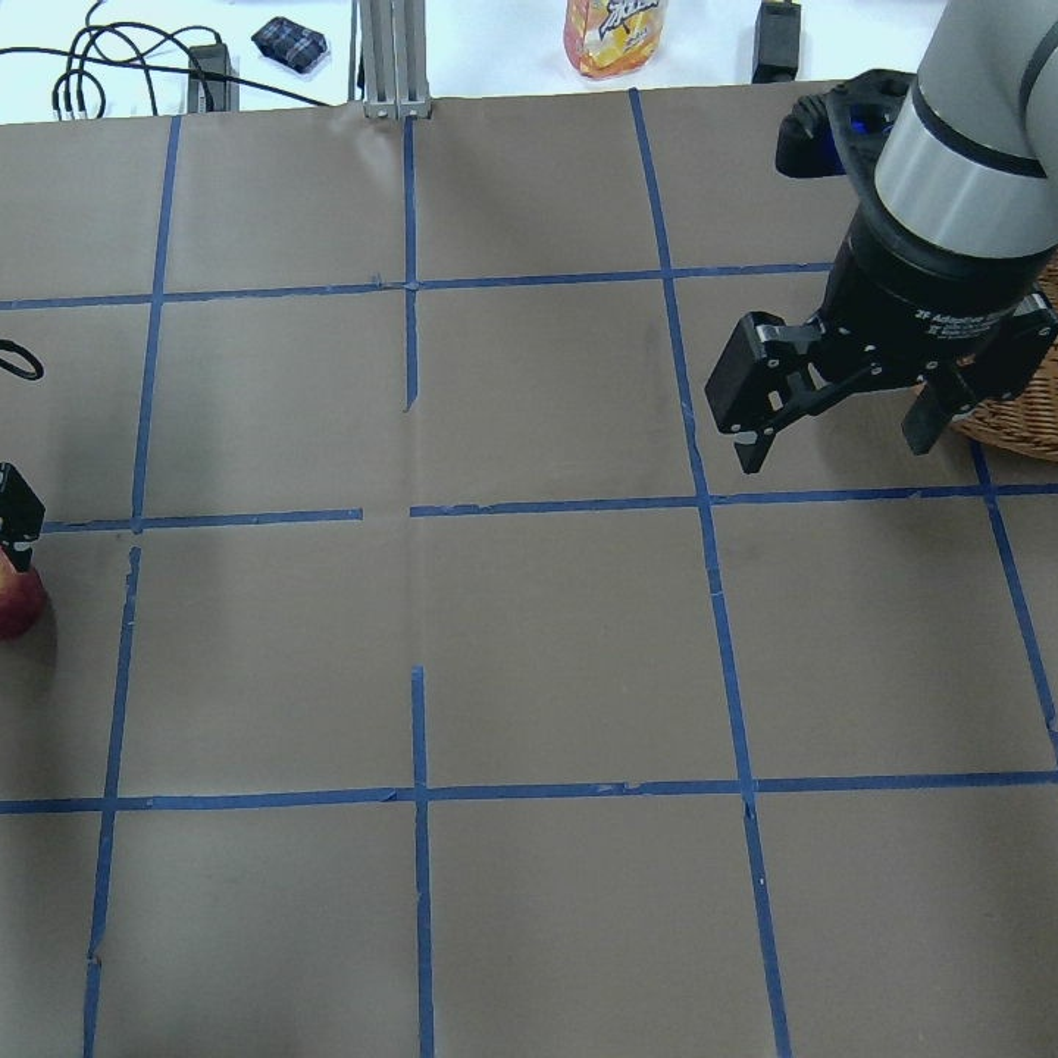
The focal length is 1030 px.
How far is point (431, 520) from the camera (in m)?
0.88
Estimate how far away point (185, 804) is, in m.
0.80
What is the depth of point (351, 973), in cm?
73.7
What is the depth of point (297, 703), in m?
0.82
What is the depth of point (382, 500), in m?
0.89
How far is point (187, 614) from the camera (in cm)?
86.0
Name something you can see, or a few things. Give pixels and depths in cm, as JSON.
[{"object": "dark blue checked pouch", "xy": [296, 46], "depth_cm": 120.8}, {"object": "aluminium frame post", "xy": [391, 33], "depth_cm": 97.5}, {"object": "orange juice bottle", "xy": [600, 36], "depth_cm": 114.6}, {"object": "black power adapter", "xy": [775, 36], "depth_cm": 115.8}]
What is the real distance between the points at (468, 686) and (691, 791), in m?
0.18
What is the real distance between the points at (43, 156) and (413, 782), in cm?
76.4
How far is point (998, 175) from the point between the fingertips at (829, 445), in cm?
21.4
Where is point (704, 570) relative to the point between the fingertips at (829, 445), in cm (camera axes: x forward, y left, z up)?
29.4, -2.2, -7.9
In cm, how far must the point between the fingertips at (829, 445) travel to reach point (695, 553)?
31.3
